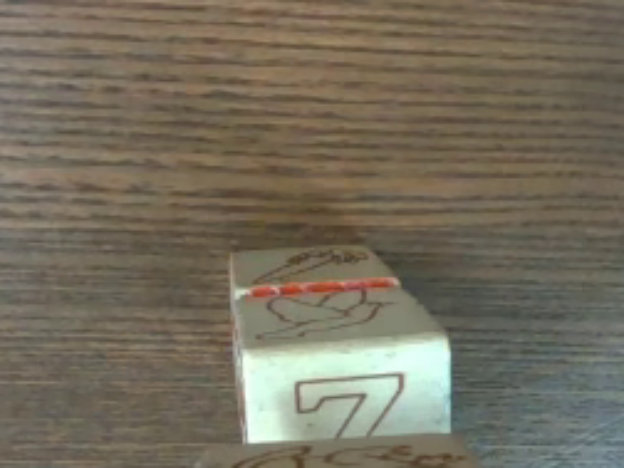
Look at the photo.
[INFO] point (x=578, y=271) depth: 18.0 centimeters.
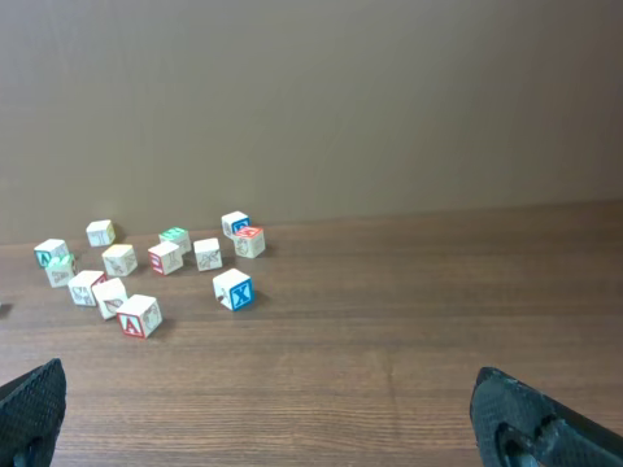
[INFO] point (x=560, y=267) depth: 48.7 centimeters.
